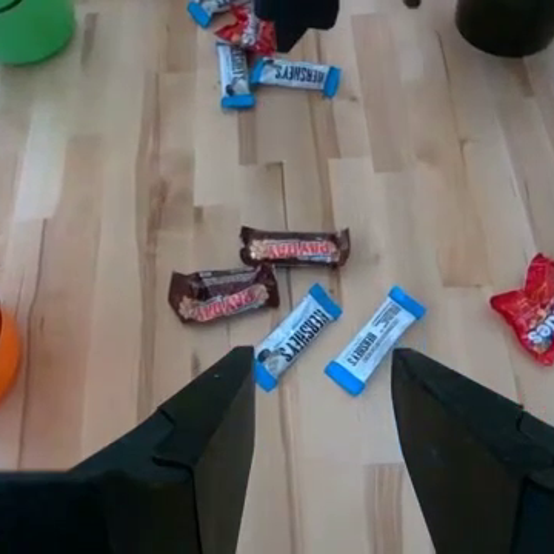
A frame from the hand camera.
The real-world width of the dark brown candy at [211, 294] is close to four centimetres.
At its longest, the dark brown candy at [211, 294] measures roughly nine centimetres.
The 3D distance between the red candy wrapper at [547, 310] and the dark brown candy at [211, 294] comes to twenty-seven centimetres.
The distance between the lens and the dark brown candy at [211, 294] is forty-two centimetres.
